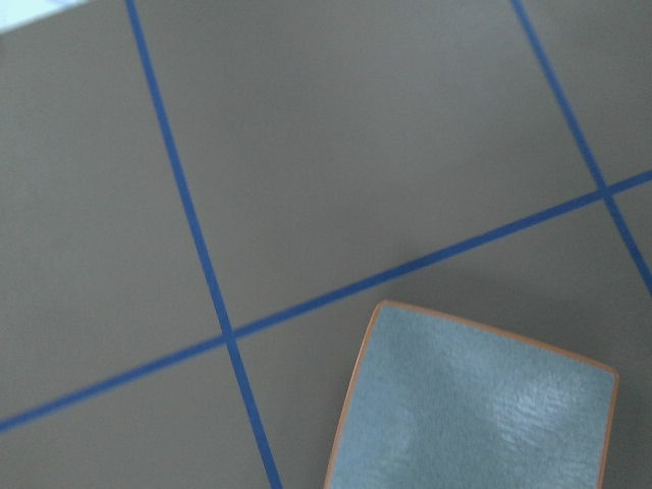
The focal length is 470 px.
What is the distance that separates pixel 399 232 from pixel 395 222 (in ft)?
0.04

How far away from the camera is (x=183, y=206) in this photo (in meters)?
0.49

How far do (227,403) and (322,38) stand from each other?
0.40 m

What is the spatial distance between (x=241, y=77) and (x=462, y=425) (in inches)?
16.30

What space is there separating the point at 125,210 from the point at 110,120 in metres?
0.10

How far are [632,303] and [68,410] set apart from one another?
0.56m

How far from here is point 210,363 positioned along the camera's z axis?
46.4 centimetres

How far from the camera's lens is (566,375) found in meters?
0.39

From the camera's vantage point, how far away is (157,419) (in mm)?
455

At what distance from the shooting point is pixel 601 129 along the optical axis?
0.50 meters

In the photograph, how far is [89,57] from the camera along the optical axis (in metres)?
0.53

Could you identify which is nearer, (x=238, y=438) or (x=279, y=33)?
(x=238, y=438)

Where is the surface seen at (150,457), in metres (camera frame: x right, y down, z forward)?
(-0.167, 0.201, 0.448)

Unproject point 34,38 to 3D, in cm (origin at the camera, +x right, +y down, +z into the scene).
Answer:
(-33.3, -23.8, 53.6)

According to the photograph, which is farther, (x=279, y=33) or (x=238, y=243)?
(x=279, y=33)

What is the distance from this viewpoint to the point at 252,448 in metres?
0.45

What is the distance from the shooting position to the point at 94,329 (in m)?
0.47

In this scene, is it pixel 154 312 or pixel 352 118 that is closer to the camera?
pixel 154 312

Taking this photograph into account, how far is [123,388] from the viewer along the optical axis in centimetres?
46.1

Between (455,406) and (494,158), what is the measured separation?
0.842 feet

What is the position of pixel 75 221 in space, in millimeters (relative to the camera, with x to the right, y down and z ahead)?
(-262, -26, 495)

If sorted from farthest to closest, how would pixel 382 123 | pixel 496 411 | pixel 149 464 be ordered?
pixel 382 123, pixel 149 464, pixel 496 411

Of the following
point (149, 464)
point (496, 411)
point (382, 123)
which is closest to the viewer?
point (496, 411)
